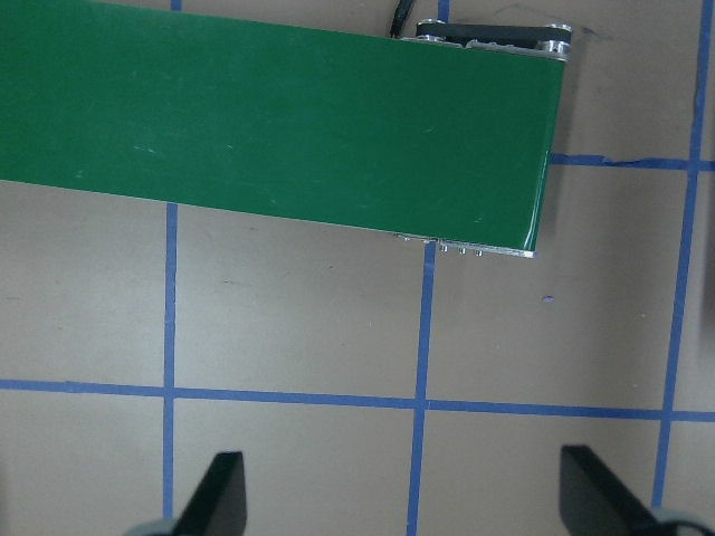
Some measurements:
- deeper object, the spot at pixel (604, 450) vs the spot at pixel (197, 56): the spot at pixel (604, 450)
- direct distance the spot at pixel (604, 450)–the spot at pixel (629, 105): 330 millimeters
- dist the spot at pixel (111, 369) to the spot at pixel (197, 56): 305 millimeters
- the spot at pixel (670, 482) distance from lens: 508 millimeters
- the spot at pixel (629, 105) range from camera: 472 millimeters
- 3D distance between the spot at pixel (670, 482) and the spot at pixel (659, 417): 70 millimeters
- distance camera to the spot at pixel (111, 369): 502 millimeters
